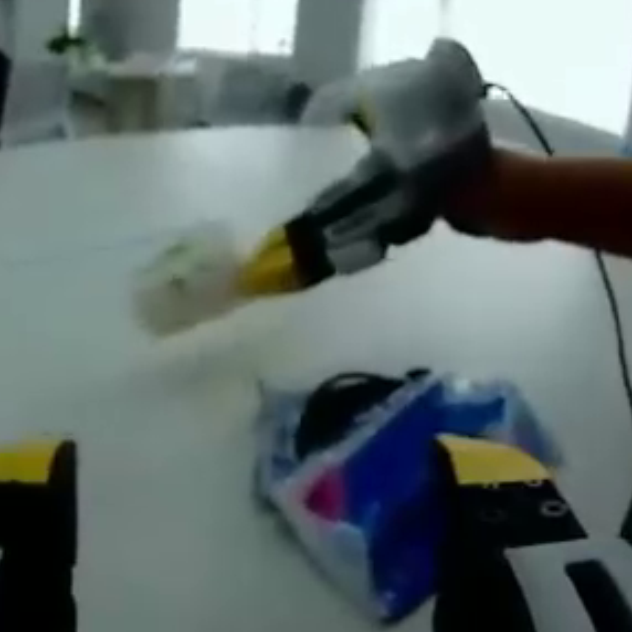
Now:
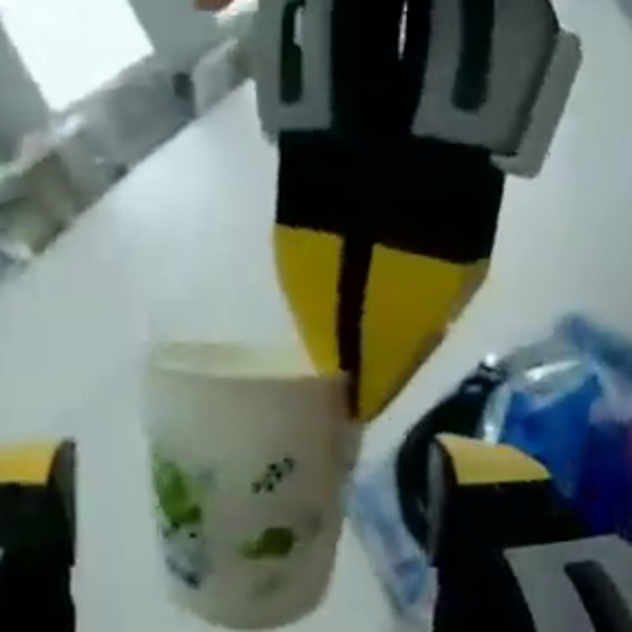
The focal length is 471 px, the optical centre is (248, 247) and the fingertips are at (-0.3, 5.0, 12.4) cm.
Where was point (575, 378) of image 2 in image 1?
[484, 400]
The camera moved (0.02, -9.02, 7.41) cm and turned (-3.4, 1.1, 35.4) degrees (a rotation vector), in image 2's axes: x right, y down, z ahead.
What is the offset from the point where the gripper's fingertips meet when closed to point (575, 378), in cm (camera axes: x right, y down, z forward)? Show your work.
In image 1: (484, 400)
Lens distortion: too large to triangulate
Depth by eye ≈ 19.4 cm
Right of the camera ≈ 17.0 cm
Down from the camera ≈ 6.9 cm
From the fingertips = (right, down, depth) - fingertips = (17.0, 6.9, 19.4) - (-0.3, 5.0, 12.4) = (17.3, 1.9, 7.0) cm
Would closing now pinch that exact spot? no
